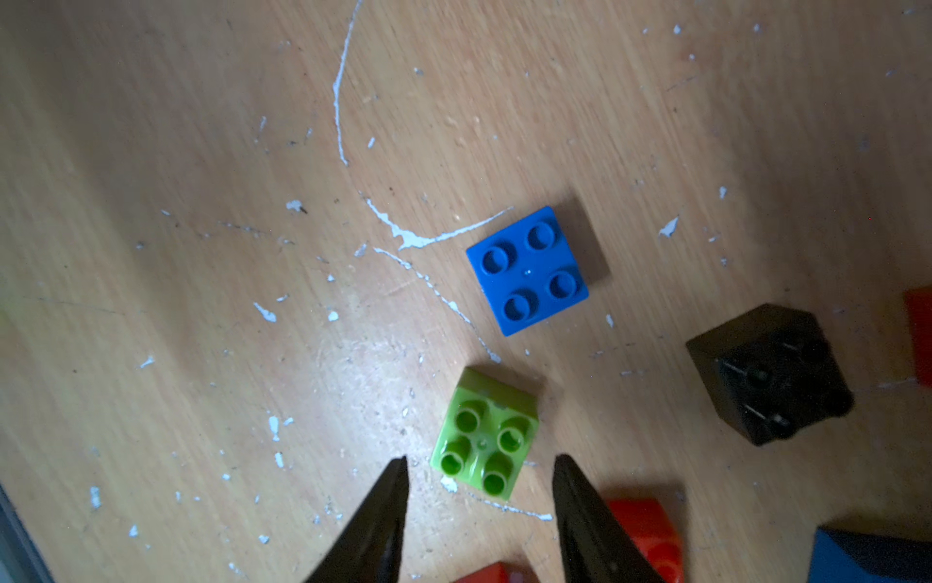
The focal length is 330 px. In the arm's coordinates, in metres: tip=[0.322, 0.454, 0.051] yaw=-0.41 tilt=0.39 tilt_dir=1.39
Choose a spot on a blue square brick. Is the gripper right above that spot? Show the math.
Blue square brick: pixel (525, 268)
Where the gripper would land: (479, 435)
Error right in the image ≈ 0.015 m
Error up in the image ≈ 0.056 m
Image right, in the arm's axes = (cos(yaw), sin(yaw)) = (cos(-0.41), sin(-0.41)) = (0.917, -0.399)
Image up, in the arm's axes = (-sin(yaw), cos(yaw)) = (0.399, 0.917)
Move = error right × image right + error up × image up = 0.015 × (0.917, -0.399) + 0.056 × (0.399, 0.917) = (0.036, 0.045) m
Goal = tip + move = (0.322, 0.454) + (0.036, 0.045) = (0.358, 0.499) m
Distance to move = √(0.036² + 0.045²) = 0.058 m
Lined up (within 0.02 m)? 0.058 ≥ 0.02, so no
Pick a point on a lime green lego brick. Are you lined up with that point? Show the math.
Lime green lego brick: pixel (490, 423)
Where the gripper would land: (479, 435)
Error right in the image ≈ 0.004 m
Error up in the image ≈ 0.004 m
Image right, in the arm's axes = (cos(yaw), sin(yaw)) = (cos(-0.41), sin(-0.41)) = (0.917, -0.399)
Image up, in the arm's axes = (-sin(yaw), cos(yaw)) = (0.399, 0.917)
Move = error right × image right + error up × image up = 0.004 × (0.917, -0.399) + 0.004 × (0.399, 0.917) = (0.005, 0.002) m
Goal = tip + move = (0.322, 0.454) + (0.005, 0.002) = (0.327, 0.456) m
Distance to move = √(0.005² + 0.002²) = 0.005 m
Lined up (within 0.02 m)? 0.005 < 0.02, so yes
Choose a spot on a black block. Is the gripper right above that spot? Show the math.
Black block: pixel (765, 363)
Where the gripper would land: (479, 435)
Error right in the image ≈ 0.091 m
Error up in the image ≈ 0.029 m
Image right, in the arm's axes = (cos(yaw), sin(yaw)) = (cos(-0.41), sin(-0.41)) = (0.917, -0.399)
Image up, in the arm's axes = (-sin(yaw), cos(yaw)) = (0.399, 0.917)
Move = error right × image right + error up × image up = 0.091 × (0.917, -0.399) + 0.029 × (0.399, 0.917) = (0.095, -0.010) m
Goal = tip + move = (0.322, 0.454) + (0.095, -0.010) = (0.417, 0.444) m
Distance to move = √(0.095² + (-0.010)²) = 0.096 m
Lined up (within 0.02 m)? 0.096 ≥ 0.02, so no
